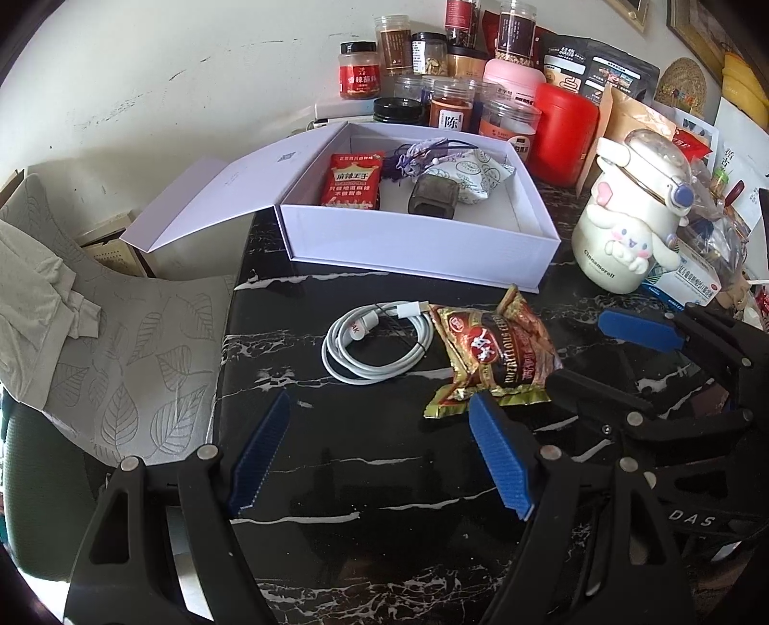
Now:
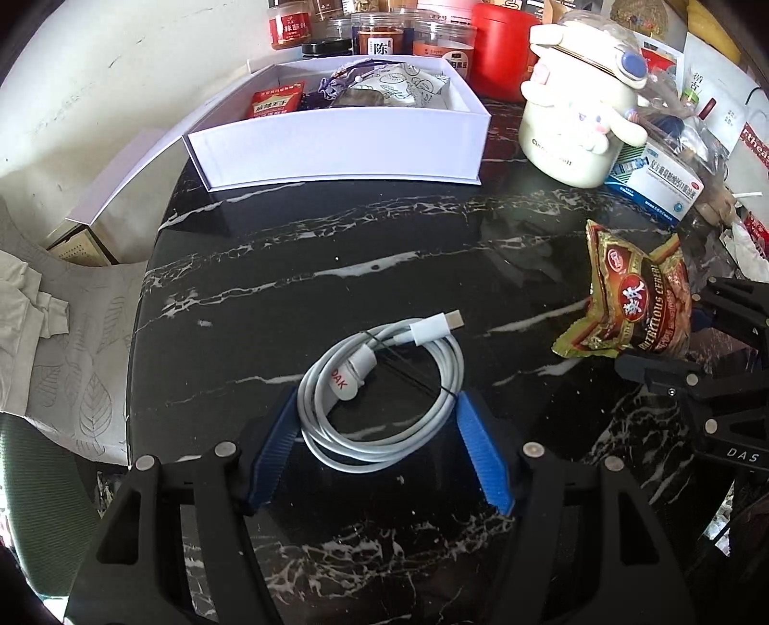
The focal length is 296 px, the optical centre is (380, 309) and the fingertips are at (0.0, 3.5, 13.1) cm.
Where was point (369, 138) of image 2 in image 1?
[456, 248]
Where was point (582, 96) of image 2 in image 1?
[634, 222]
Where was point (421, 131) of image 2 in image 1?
[501, 248]
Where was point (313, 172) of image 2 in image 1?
[397, 265]
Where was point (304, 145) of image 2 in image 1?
[397, 243]
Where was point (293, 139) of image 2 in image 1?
[387, 235]
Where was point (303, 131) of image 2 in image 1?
[397, 230]
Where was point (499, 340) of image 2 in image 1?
[542, 436]
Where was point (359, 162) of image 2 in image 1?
[441, 264]
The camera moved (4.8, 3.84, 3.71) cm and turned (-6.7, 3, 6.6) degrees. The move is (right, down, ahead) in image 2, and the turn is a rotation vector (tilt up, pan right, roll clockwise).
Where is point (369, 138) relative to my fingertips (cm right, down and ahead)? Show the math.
In image 1: (456, 248)
Lens distortion: too large to triangulate
Estimated depth ≈ 17.9 cm
Right of the camera ≈ -0.7 cm
Down from the camera ≈ -11.7 cm
Offset = (right, down, depth) − fingertips = (-0.7, -11.7, 17.9) − (0.0, 3.5, 13.1) = (-0.7, -15.2, 4.8) cm
Would the fingertips close on that exact spot? no
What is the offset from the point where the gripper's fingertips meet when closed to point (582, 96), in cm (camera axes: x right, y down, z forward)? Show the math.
In image 1: (634, 222)
Lens distortion: too large to triangulate
Estimated depth ≈ 13.1 cm
Right of the camera ≈ 14.4 cm
Down from the camera ≈ -15.2 cm
Offset = (right, down, depth) − fingertips = (14.4, -15.2, 13.1) − (0.0, 3.5, 13.1) = (14.4, -18.7, 0.0) cm
Would the fingertips close on that exact spot? no
